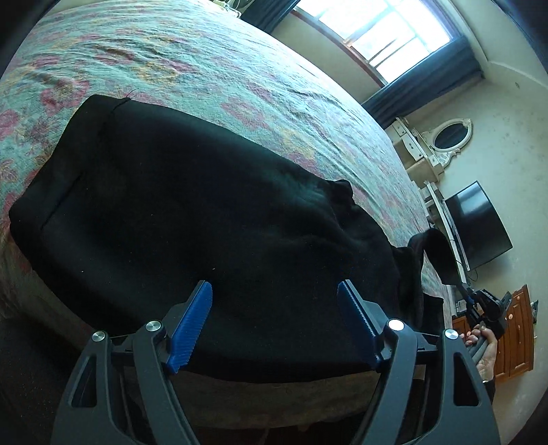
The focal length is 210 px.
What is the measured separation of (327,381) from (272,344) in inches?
3.17

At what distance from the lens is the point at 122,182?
12.3 cm

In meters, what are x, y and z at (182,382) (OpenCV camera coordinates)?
(-0.060, 0.100, 0.099)

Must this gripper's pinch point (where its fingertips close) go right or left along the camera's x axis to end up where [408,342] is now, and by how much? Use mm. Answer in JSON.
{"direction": "right", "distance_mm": 49}

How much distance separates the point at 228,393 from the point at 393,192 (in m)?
0.675

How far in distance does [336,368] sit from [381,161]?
0.762m

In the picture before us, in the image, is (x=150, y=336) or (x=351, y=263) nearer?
(x=150, y=336)

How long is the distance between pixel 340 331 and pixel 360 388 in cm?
9.1

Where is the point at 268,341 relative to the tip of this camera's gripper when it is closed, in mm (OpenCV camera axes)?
(-4, 49, 11)

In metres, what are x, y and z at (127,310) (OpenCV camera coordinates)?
(-0.086, 0.048, 0.094)

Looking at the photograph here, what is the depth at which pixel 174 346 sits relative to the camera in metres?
0.061

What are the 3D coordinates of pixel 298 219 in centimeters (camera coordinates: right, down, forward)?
(2.4, -1.0, 21.3)

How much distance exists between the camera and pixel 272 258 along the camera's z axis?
17.6 centimetres

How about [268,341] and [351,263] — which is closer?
[268,341]

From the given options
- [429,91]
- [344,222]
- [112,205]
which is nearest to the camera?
[112,205]

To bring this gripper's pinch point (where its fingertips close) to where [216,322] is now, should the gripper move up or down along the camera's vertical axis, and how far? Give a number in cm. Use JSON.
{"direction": "down", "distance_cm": 2.9}

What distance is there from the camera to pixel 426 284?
46.7 centimetres

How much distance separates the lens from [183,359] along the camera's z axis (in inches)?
2.49

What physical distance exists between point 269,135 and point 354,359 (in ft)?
0.971

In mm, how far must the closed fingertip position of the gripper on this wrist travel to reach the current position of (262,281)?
33

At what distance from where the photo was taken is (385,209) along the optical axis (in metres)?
0.450

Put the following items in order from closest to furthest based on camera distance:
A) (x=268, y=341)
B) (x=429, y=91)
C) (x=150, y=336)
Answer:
1. (x=150, y=336)
2. (x=268, y=341)
3. (x=429, y=91)

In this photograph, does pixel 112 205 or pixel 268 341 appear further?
pixel 268 341

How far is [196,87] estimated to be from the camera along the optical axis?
231 mm

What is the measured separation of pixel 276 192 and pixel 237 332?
0.443ft

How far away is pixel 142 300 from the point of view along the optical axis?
10.3 centimetres

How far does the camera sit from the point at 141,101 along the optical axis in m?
0.164
